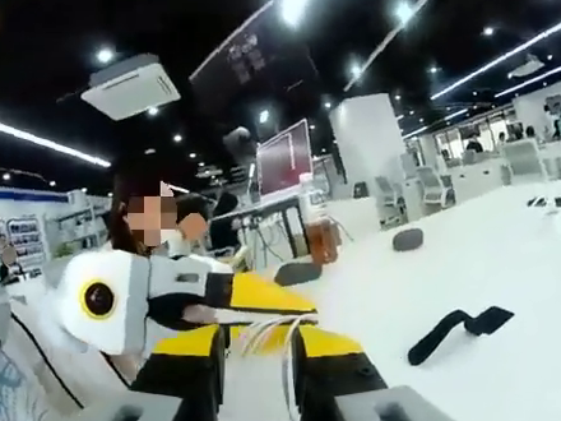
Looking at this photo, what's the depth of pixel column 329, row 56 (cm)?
About 343.0 centimeters

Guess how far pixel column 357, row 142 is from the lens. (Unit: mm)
About 4595 millimeters

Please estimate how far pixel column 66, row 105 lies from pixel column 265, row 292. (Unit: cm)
About 376.5 centimeters

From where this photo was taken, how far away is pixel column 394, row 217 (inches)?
About 162.5 inches

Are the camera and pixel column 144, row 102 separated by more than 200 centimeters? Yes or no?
Yes

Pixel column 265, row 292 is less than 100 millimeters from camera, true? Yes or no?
No

